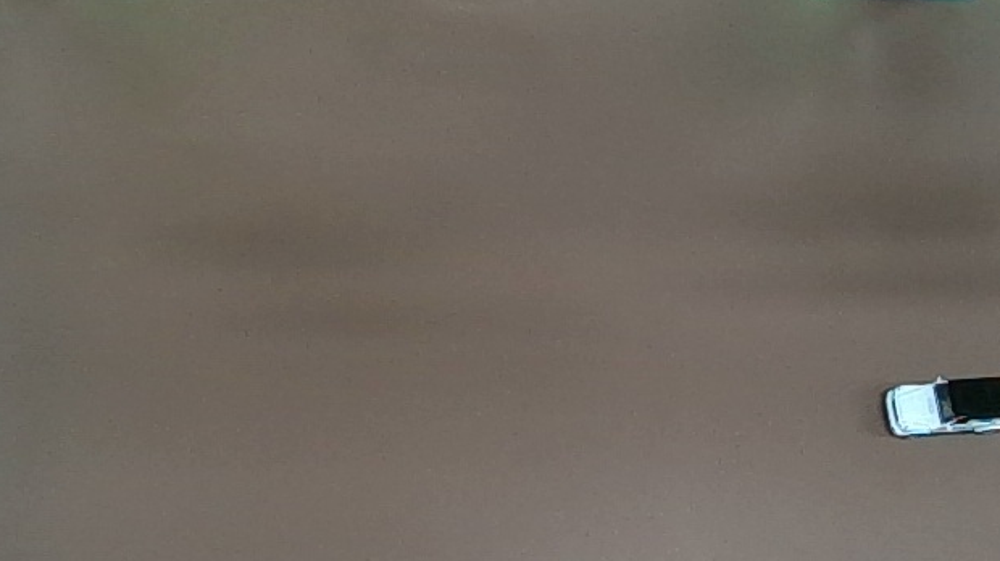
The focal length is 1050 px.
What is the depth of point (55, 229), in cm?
114.4
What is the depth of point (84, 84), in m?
1.20
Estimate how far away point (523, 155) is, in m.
1.17
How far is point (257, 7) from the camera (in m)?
1.23
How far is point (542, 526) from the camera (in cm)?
104.1
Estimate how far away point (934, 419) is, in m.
1.05
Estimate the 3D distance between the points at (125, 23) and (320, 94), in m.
0.25
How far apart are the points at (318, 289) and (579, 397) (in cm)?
30.0
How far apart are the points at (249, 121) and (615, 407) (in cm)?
51.8
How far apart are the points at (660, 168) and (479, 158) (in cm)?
20.1
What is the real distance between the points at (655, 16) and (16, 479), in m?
0.87
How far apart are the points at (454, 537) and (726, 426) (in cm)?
30.0
